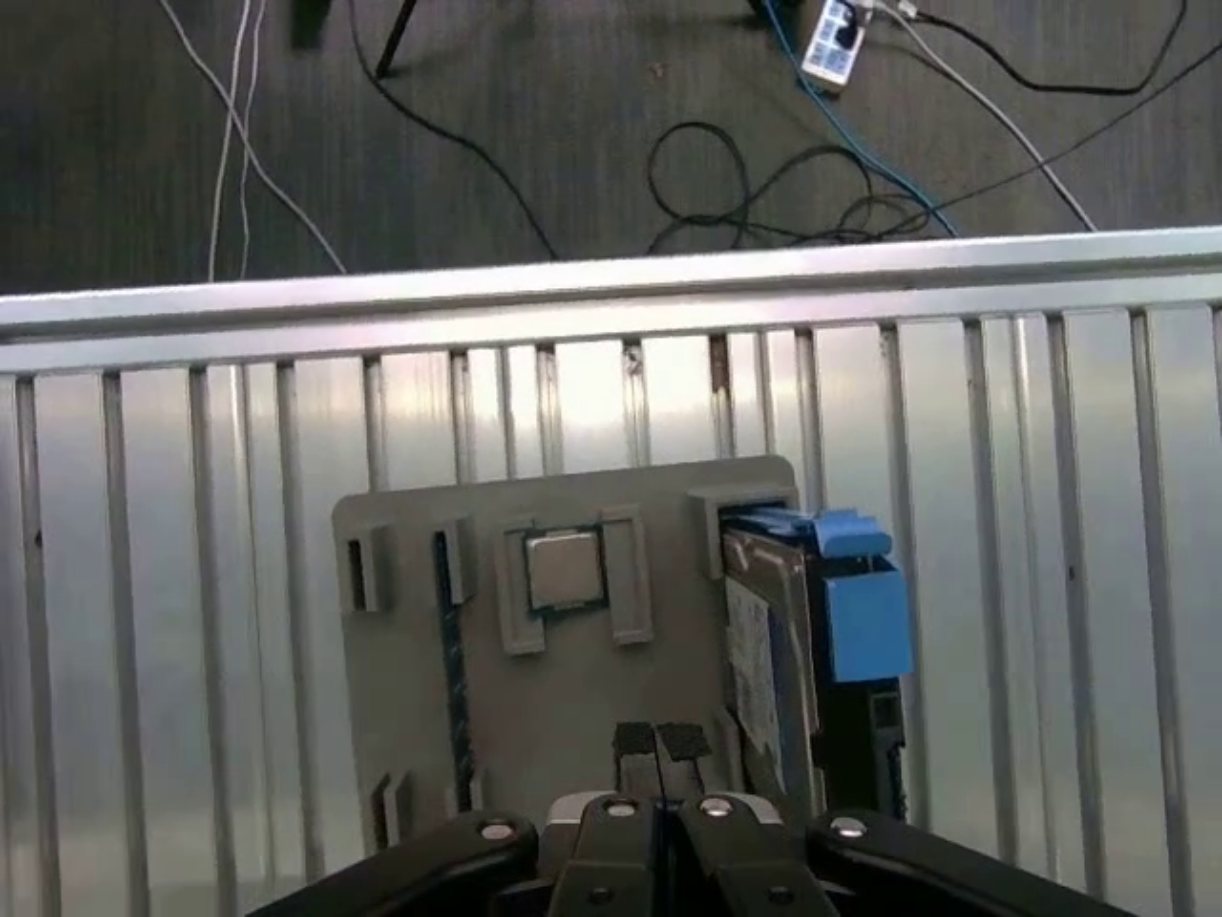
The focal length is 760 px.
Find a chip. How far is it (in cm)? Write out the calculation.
Pixel: (566, 568)
Endpoints: (561, 529), (569, 611)
Apparent size = sqrt((569 - 561)**2 + (611 - 529)**2) = 82 px
Physical size ~ 3.6 cm
Depth = focal length * physical size / apparent size = 760 * 3.6 / 82 = 33.4 cm
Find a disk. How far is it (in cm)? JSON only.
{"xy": [757, 660], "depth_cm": 25.8}
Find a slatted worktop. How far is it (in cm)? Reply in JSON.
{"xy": [191, 572], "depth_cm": 34.3}
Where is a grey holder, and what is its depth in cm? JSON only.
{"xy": [573, 499], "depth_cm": 33.7}
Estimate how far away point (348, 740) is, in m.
0.342
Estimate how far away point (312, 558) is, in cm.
34.5
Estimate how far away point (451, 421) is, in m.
0.347
